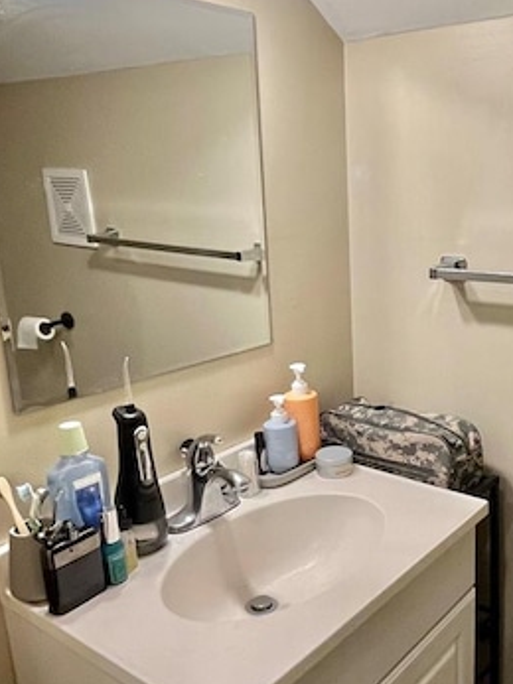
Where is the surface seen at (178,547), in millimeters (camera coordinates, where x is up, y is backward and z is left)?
(-344, -1188, 116)

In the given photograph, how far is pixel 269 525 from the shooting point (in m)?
1.30

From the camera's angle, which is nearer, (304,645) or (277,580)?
(304,645)

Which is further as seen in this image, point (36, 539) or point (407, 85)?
point (407, 85)

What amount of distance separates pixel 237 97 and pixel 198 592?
2.93 feet

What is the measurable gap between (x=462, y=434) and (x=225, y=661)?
0.69 meters

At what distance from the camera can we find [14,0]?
3.47 feet

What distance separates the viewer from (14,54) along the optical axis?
1.07 metres

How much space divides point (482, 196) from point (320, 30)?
49cm

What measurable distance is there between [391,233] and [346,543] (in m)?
0.67

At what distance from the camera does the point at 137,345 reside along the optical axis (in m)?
1.26

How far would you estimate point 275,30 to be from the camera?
4.46 ft

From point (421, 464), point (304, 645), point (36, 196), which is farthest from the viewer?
point (421, 464)

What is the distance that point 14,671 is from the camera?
1.17m

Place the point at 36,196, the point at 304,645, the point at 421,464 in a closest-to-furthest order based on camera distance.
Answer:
the point at 304,645 < the point at 36,196 < the point at 421,464

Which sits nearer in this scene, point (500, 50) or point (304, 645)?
point (304, 645)

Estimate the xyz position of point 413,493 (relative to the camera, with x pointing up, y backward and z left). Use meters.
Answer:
(-0.29, -1.28, -0.31)

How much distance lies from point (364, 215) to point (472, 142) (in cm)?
31

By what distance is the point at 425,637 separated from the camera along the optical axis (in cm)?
114

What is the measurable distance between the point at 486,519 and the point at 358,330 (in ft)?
1.74

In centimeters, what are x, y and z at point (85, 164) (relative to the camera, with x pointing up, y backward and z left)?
(28, -118, 26)

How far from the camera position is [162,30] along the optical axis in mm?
1220

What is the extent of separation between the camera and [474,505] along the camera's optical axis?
1.21 m
